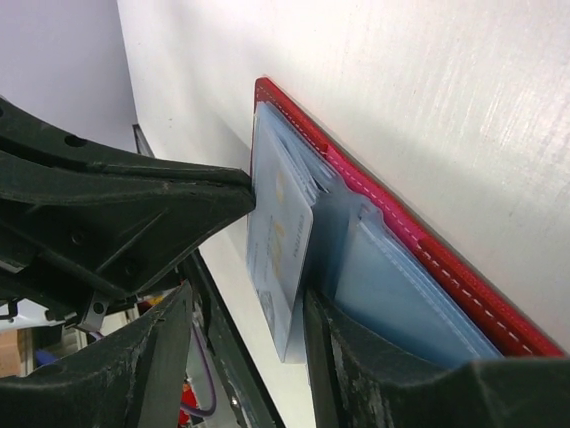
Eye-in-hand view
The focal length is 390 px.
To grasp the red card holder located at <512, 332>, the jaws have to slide right.
